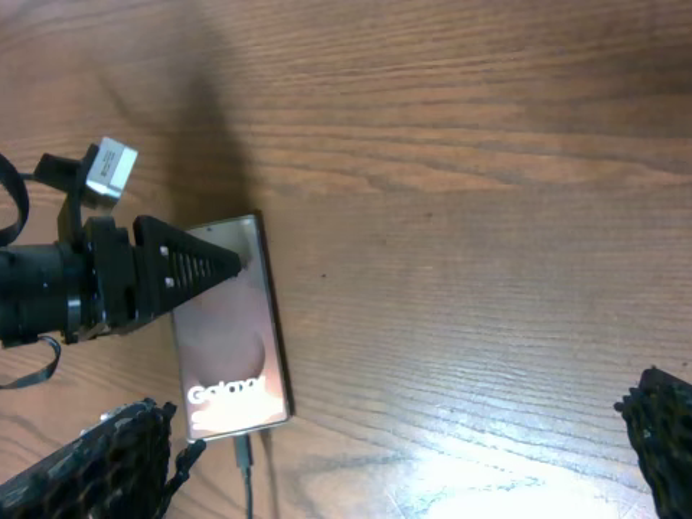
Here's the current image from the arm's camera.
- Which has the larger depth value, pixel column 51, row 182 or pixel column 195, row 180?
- Pixel column 195, row 180
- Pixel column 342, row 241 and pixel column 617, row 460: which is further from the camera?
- Pixel column 342, row 241
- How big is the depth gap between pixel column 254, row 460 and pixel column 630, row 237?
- 120 millimeters
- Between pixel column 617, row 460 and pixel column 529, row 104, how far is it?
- 252 millimeters
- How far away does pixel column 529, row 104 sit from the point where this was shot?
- 287 millimeters
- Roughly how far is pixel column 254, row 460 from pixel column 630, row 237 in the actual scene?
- 314 millimeters
